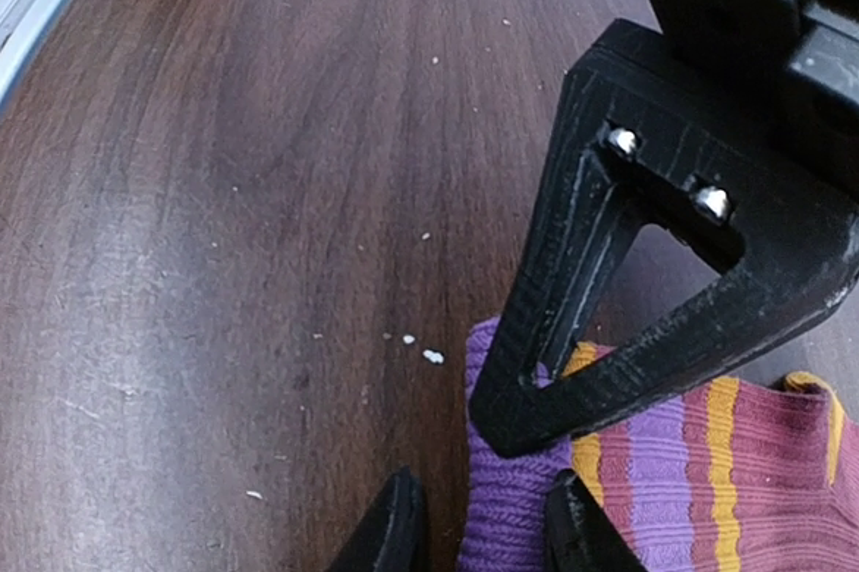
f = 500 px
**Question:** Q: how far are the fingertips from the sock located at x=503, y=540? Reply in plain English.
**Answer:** The Euclidean distance from the gripper fingertips to the sock located at x=503, y=540 is 0.4 in.

